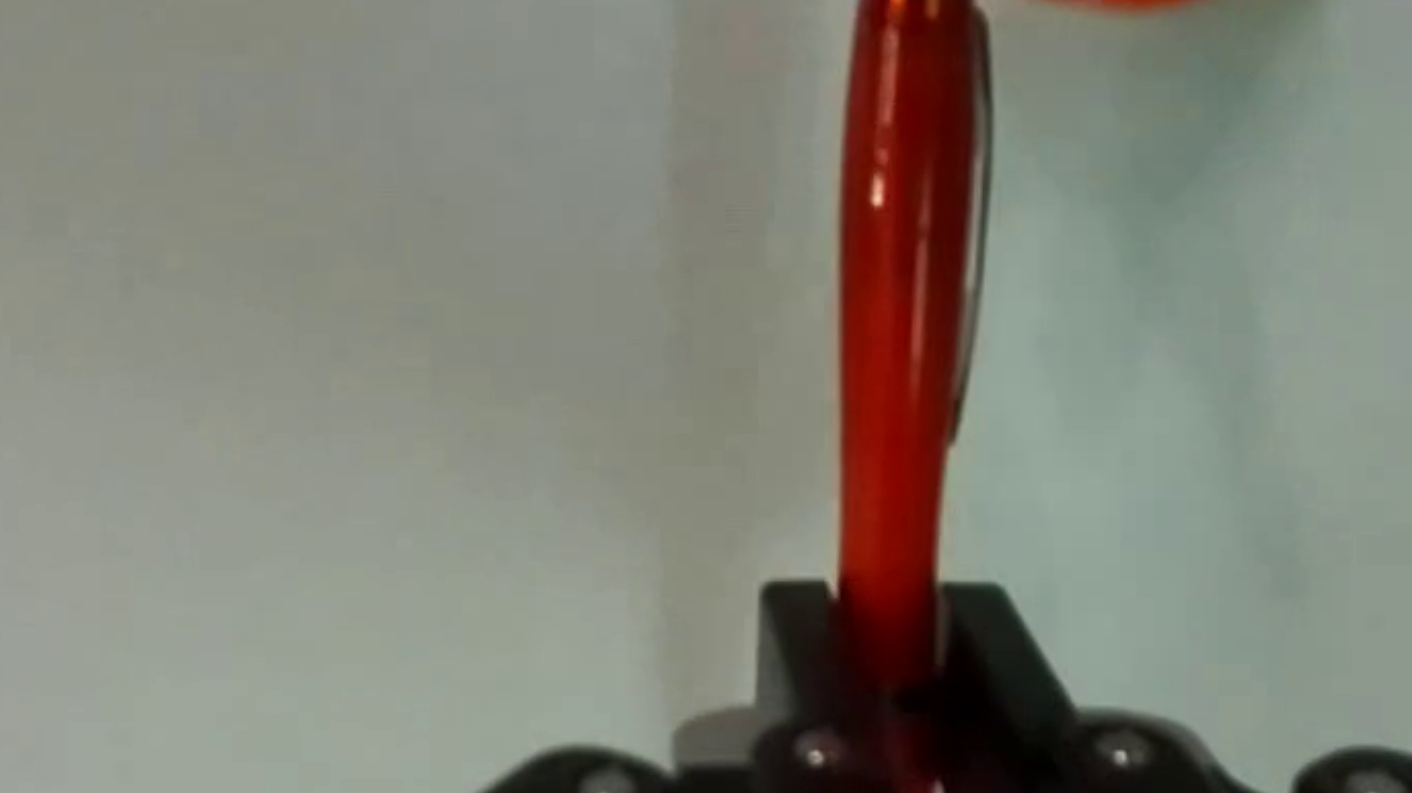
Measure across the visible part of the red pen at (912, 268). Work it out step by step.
Actual size ~ 1.3 cm
Edge pixels: (842, 266), (977, 271)
Apparent size = sqrt((977 - 842)**2 + (271 - 266)**2) = 135 px
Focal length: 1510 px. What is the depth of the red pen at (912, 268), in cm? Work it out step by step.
Distance from the camera = focal length * actual size / apparent size = 1510 * 1.3 / 135 = 14.5 cm
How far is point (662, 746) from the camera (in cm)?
21.6
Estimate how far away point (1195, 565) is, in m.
0.213
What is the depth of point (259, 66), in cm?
17.7
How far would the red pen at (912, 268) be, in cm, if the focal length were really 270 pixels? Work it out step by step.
Distance from the camera = focal length * actual size / apparent size = 270 * 1.3 / 135 = 2.6 cm
